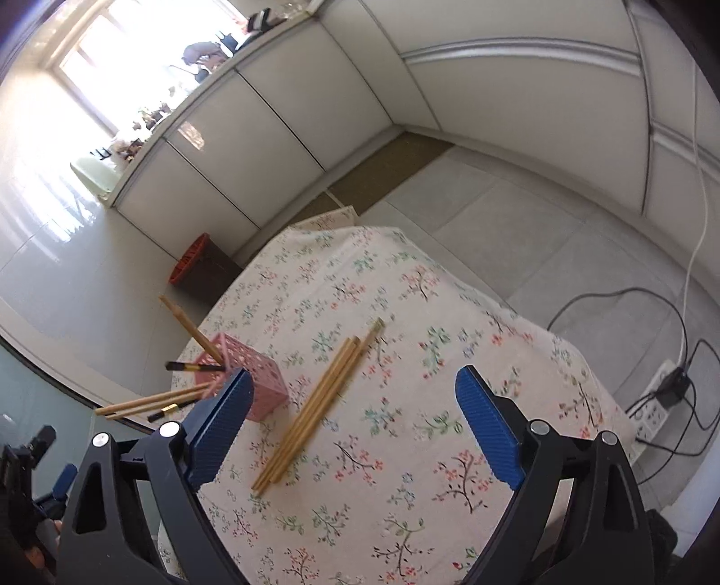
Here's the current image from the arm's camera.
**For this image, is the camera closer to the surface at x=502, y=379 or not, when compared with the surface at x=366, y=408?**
yep

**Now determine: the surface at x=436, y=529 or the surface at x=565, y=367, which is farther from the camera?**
the surface at x=565, y=367

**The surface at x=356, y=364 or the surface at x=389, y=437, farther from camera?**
the surface at x=356, y=364

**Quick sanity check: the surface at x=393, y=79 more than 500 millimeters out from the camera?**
yep

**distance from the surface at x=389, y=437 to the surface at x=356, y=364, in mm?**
~95 millimeters

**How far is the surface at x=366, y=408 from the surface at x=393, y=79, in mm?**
~1052 millimeters

